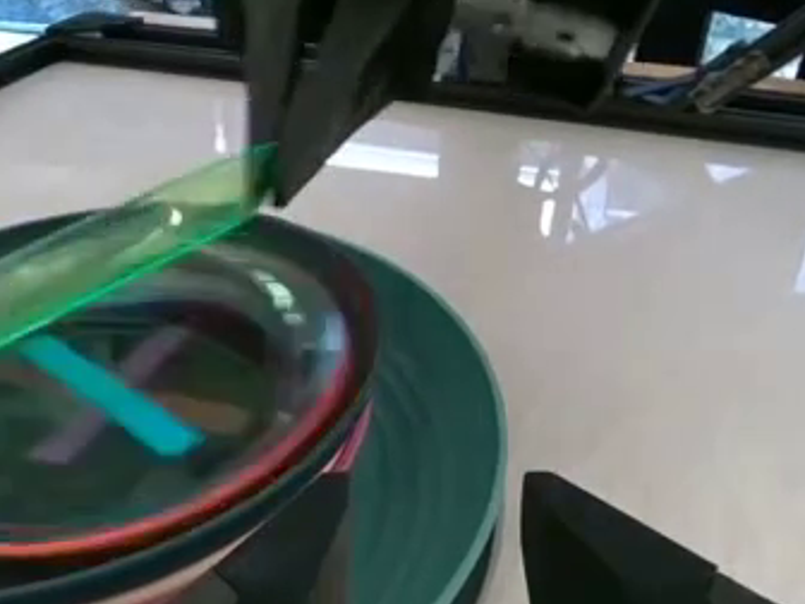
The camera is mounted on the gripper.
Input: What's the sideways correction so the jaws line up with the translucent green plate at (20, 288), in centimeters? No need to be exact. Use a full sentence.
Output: The lateral offset of the translucent green plate at (20, 288) from the gripper fingertips is 9 cm left.
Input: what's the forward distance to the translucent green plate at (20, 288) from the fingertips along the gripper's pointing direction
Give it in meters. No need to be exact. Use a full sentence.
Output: The axial distance from the jaws to the translucent green plate at (20, 288) is 0.08 m.
